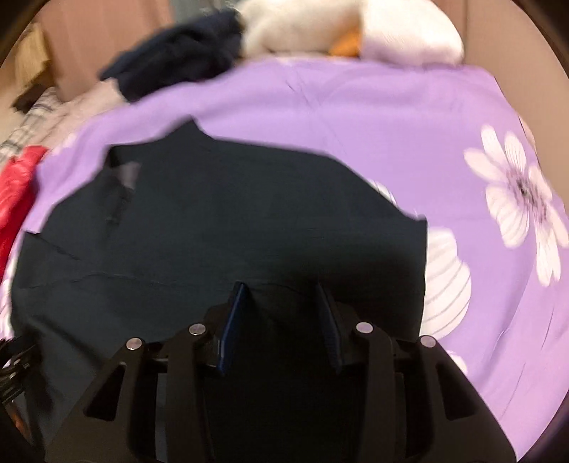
Looking at this photo, would you say the point at [437, 185] is nearer to the camera than the point at [234, 102]?
A: No
B: Yes
B
how much farther is the point at [214, 108] compared to the point at [185, 210]
A: 0.41 metres
B: 0.09 metres
C: 0.19 metres
D: 0.04 metres
B
From this vantage point, how far off is the point at [220, 207]?
A: 0.10 metres
B: 0.16 metres
C: 0.43 metres
D: 0.26 metres
B
In three-dimensional space, how far apart are the point at [214, 108] and the point at [437, 185]?
A: 0.16 metres
B: 0.10 metres
C: 0.06 metres
D: 0.28 metres
D
What's the distance from my viewpoint to the point at [197, 330]?
A: 0.76 metres
B: 0.16 metres
C: 0.07 metres
D: 0.35 metres
C
How far does the point at [165, 369] lie from the point of view of this shot?
A: 0.04 metres
B: 0.06 metres
B
How far is it from the point at [197, 330] over to the point at [185, 210]?
A: 0.07 metres
B: 0.12 metres
B
